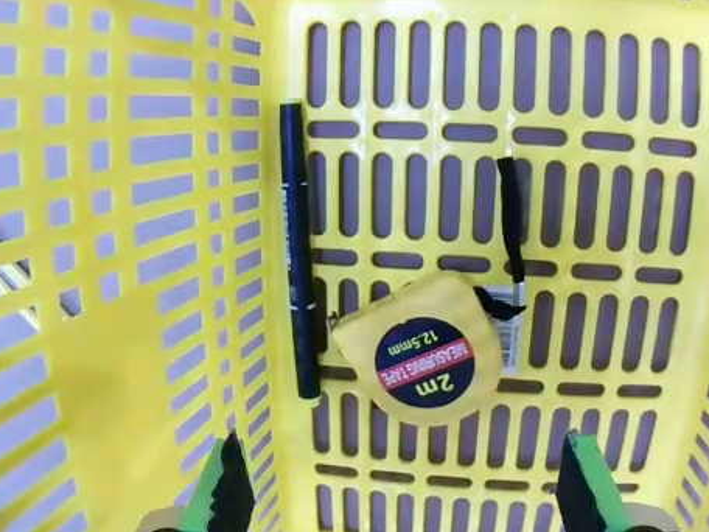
Question: The tape measure: how wide? (in cm)
Answer: 5.7 cm.

